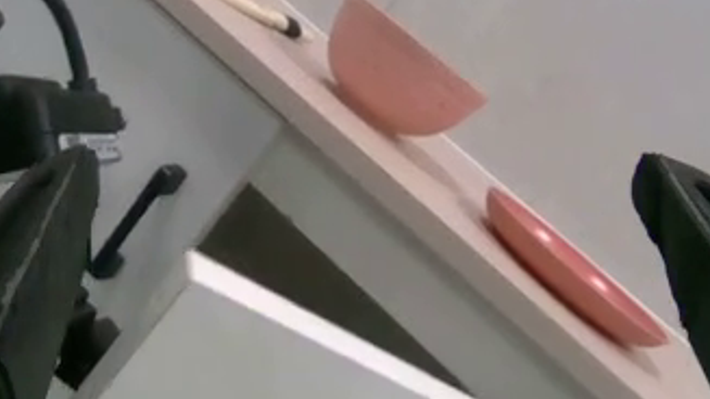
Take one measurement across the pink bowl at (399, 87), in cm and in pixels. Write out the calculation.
True size ≈ 12.2 cm
Opposite edges: (333, 32), (448, 128)
Size in the image = sqrt((448 - 333)^2 + (128 - 32)^2) = 150 px
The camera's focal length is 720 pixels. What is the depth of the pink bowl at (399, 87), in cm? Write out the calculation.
Distance from the camera = focal length * true size / size in the image = 720 * 12.2 / 150 = 58.6 cm
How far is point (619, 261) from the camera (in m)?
0.945
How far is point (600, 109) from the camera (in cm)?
95.4
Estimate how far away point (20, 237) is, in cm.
9.8
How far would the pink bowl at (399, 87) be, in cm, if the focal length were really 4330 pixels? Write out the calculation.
Distance from the camera = focal length * true size / size in the image = 4330 * 12.2 / 150 = 352.2 cm
